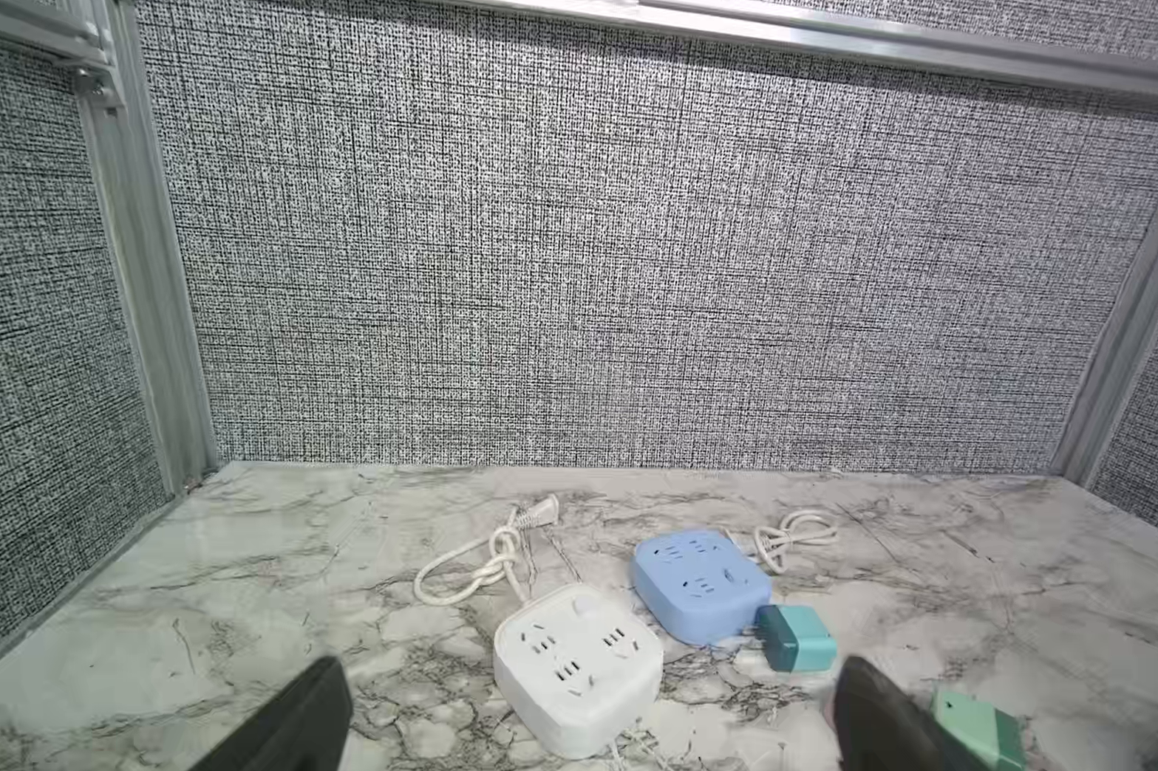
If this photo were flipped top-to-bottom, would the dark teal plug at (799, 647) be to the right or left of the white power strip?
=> Right
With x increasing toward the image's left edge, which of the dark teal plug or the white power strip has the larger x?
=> The white power strip
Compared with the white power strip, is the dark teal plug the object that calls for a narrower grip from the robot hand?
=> Yes
